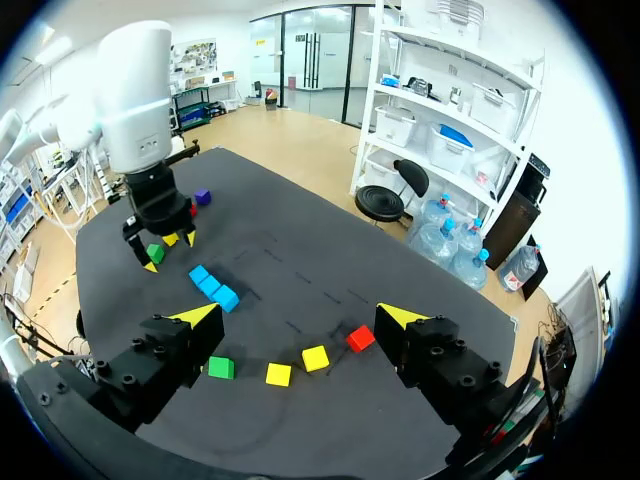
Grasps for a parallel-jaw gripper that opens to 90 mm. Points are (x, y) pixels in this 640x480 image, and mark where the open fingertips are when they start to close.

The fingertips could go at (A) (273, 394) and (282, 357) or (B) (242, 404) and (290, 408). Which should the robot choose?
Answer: A

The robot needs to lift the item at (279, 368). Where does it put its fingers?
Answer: [[262, 372], [297, 378]]

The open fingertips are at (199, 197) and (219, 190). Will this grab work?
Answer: No

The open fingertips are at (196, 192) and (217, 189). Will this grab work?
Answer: No

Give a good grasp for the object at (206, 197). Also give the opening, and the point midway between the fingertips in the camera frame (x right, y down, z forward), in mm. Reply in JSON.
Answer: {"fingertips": [[193, 203], [214, 195]], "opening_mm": 62, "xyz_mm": [-275, -90, 517]}

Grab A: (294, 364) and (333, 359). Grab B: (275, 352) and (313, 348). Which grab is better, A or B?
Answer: A

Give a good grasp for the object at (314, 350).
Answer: [[296, 365], [330, 355]]

